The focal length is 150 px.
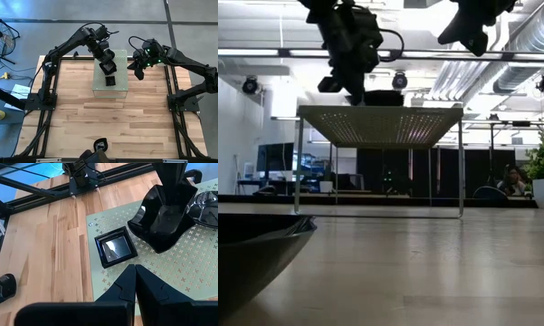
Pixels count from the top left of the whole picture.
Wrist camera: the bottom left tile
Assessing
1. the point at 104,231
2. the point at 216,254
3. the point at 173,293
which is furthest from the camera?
the point at 104,231

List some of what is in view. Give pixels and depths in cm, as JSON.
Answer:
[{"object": "wavy-edged black plate", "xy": [161, 222], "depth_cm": 25.9}, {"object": "rounded black plate", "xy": [217, 207], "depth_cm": 24.7}, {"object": "small square black plate", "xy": [116, 247], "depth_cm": 27.0}]

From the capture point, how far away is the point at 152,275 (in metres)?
0.081

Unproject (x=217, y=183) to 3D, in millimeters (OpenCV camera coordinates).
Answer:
(238, -133, 298)

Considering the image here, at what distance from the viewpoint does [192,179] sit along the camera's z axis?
0.510 meters

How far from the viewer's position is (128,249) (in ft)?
0.855

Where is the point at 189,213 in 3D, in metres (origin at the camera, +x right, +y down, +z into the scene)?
(0.148, -0.056, 0.256)

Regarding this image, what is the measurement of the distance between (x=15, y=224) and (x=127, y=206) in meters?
0.540

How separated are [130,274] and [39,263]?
1.632 feet

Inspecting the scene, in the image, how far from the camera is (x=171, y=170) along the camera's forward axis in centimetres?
20.2

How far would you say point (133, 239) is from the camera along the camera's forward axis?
287mm

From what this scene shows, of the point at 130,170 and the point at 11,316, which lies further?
the point at 130,170

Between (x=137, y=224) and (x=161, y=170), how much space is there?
3.76 inches

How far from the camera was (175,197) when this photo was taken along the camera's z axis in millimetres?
234

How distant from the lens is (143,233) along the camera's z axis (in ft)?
0.839

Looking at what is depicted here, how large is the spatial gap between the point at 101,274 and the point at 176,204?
0.588 ft

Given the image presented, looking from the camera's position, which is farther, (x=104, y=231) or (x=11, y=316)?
(x=11, y=316)

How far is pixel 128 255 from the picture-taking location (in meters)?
0.252
